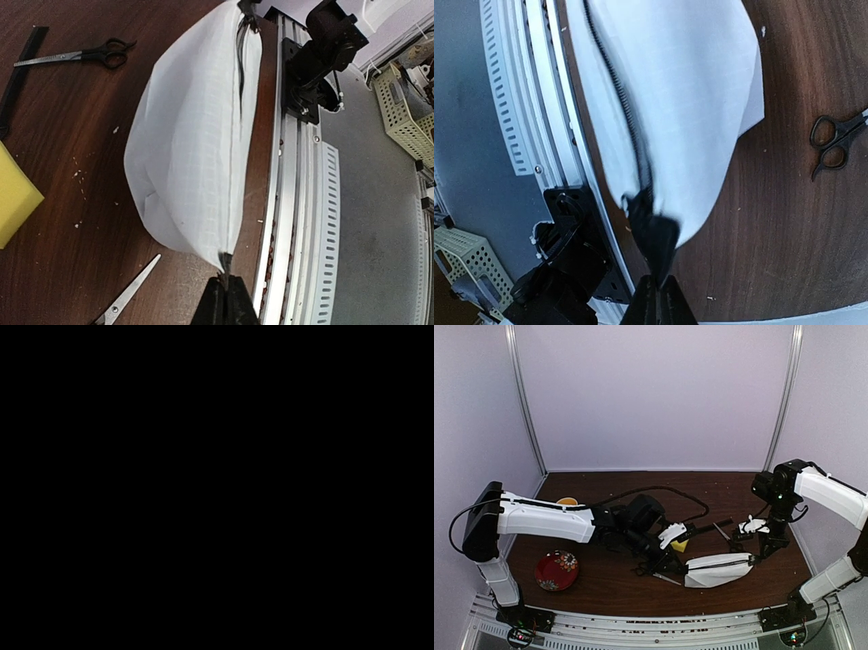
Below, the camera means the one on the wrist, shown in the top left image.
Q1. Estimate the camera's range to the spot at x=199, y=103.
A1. 99 millimeters

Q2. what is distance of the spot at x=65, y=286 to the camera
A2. 152 millimeters

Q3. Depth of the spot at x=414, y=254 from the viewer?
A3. 369 millimeters

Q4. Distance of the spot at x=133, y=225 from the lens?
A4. 196 millimeters

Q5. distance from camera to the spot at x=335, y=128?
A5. 361 millimeters

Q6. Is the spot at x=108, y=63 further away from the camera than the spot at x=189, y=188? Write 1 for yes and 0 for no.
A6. 1

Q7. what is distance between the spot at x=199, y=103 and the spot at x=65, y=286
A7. 193 millimeters

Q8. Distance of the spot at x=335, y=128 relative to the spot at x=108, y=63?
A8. 365 millimeters

